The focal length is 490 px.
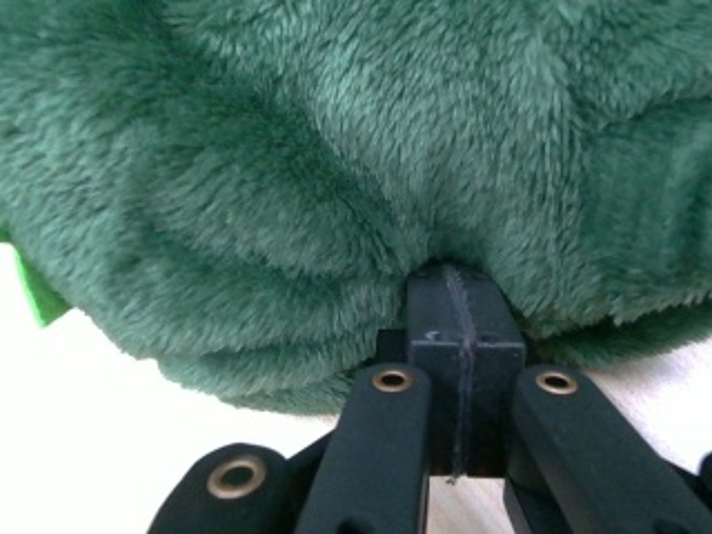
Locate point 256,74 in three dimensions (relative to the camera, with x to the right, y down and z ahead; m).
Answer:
(-0.020, -0.039, 0.099)

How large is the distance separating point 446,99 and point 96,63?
2.60 inches

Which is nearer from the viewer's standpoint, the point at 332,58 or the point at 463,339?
the point at 463,339

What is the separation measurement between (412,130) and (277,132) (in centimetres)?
2.8

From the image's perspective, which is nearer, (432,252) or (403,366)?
(403,366)

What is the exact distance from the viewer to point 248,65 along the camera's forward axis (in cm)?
9.9

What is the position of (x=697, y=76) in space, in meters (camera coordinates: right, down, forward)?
(0.063, -0.035, 0.083)

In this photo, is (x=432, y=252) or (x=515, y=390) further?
(x=432, y=252)

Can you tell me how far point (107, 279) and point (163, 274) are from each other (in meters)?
0.010

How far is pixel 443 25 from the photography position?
0.303 feet

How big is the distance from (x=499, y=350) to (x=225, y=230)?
0.061 metres

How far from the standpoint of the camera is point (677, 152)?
0.088 m

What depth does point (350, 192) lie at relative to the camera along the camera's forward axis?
0.349 ft

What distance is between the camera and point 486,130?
0.097 meters

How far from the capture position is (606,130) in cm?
9.3

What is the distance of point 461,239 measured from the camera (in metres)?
0.091

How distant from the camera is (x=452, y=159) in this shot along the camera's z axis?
0.100 meters

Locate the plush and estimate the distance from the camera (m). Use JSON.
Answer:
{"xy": [372, 145], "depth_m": 0.100}
